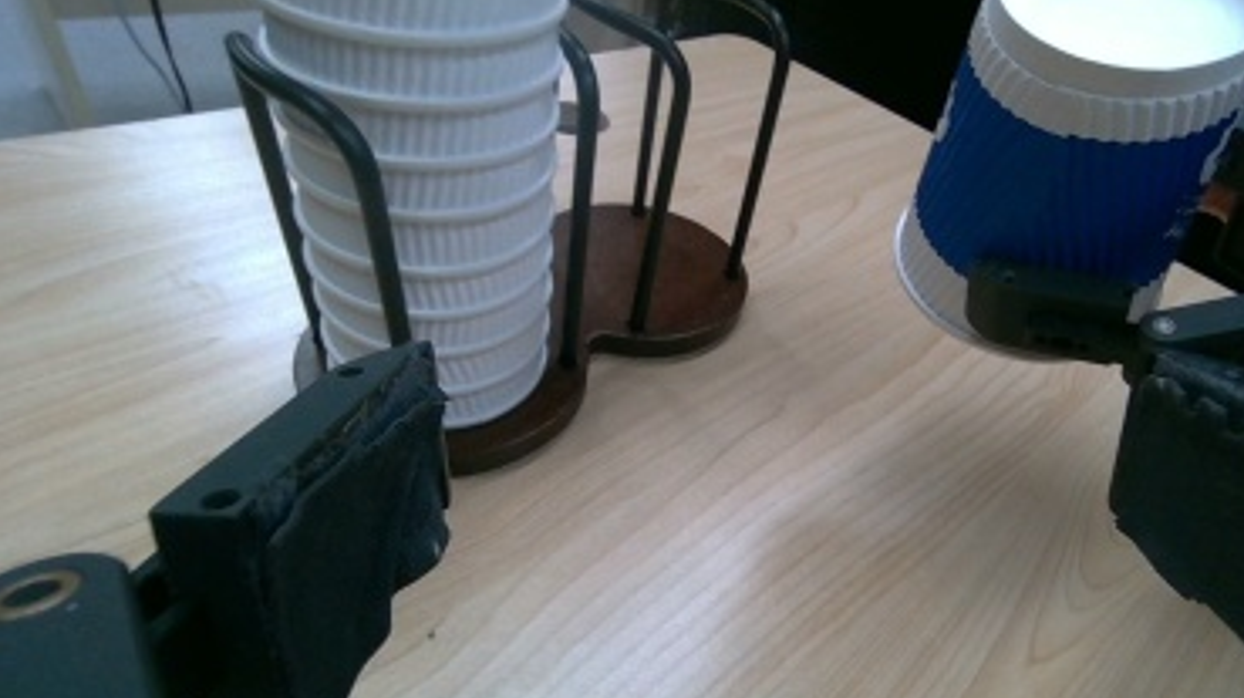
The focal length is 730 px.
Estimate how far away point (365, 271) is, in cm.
20.8
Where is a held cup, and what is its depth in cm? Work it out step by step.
Location: (1083, 146)
Edge pixels: (953, 87), (1207, 178)
Size in pixels = sqrt((1207 - 953)^2 + (178 - 87)^2) = 270 px
Physical size ≈ 6.1 cm
Distance from the camera = focal length * physical size / size in pixels = 730 * 6.1 / 270 = 16.5 cm
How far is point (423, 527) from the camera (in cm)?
8.7
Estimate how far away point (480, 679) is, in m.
0.205
